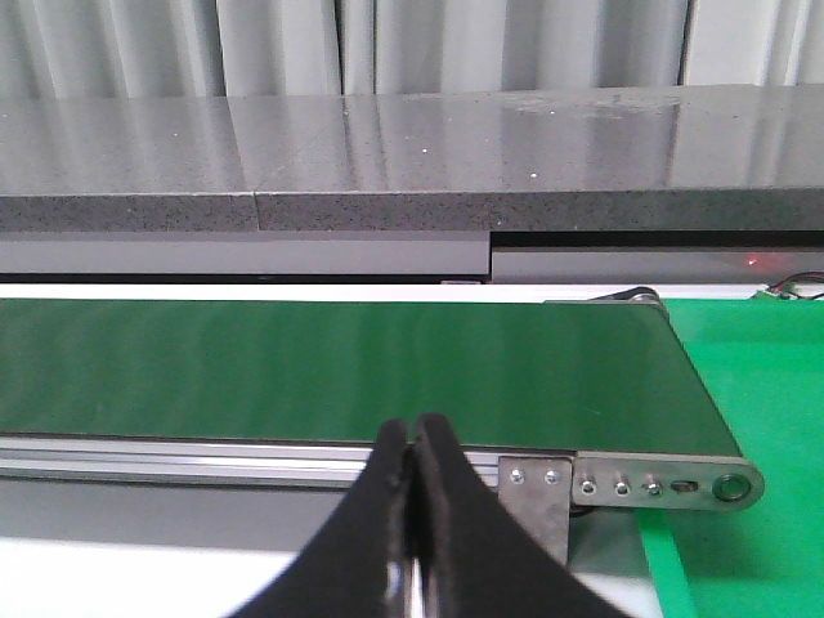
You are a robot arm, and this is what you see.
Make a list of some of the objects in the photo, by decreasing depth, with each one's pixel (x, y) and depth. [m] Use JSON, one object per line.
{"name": "gray stone slab", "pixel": [140, 211], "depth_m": 0.609}
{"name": "gray stone slab", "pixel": [797, 209], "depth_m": 0.564}
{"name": "dark green board", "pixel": [603, 376], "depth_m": 0.346}
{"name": "black cable", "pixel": [576, 510], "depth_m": 0.317}

